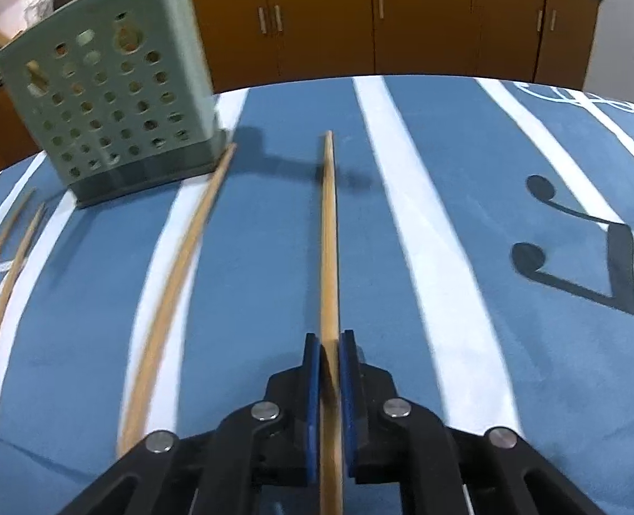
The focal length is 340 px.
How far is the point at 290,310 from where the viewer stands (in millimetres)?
147

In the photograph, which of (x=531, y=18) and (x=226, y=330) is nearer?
(x=226, y=330)

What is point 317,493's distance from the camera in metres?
0.097

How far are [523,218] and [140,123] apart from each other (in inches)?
9.43

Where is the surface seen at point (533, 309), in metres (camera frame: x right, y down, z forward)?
(0.098, 0.024, 0.131)

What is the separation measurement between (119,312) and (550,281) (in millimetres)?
219

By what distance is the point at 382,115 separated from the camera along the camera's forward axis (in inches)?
9.90

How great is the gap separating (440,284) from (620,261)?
0.395ft

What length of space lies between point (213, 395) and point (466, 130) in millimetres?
242

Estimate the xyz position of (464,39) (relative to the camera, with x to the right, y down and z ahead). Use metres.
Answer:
(0.607, -0.920, 1.122)

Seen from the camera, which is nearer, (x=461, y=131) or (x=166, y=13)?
(x=166, y=13)

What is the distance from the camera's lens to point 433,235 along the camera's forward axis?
0.166 m

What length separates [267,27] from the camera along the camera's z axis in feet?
3.480

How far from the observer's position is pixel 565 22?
98.0cm

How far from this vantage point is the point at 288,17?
103.8 cm

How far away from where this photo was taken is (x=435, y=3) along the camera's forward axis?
100.6cm

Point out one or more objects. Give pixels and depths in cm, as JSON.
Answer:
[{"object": "holder", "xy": [120, 109], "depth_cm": 17.4}, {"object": "black music note", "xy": [621, 267], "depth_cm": 13.7}]

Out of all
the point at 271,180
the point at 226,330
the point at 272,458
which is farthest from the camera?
the point at 271,180
